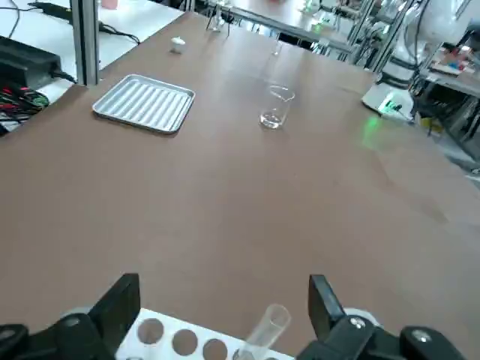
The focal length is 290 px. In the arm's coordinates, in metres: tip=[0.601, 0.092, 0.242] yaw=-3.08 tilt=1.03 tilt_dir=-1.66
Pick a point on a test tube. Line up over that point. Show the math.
Test tube: pixel (274, 322)
Going straight down, the gripper lands: below the image
Offset right in the image ~ 0.057 m
Offset up in the image ~ 0.023 m
Image right, in the arm's axes = (cos(yaw), sin(yaw)) = (cos(-3.08), sin(-3.08)) = (-0.998, -0.062)
Image up, in the arm's axes = (-sin(yaw), cos(yaw)) = (0.062, -0.998)
Move = offset right * image right + offset up * image up = 0.057 * (-0.998, -0.062) + 0.023 * (0.062, -0.998) = (-0.055, -0.026) m
Target = tip + move = (0.601, 0.092) + (-0.055, -0.026) = (0.546, 0.066) m
Length of the move = sqrt((-0.055)**2 + (-0.026)**2) = 0.061 m
Lined up to begin with (within 0.02 m)? 0.061 >= 0.02, so no
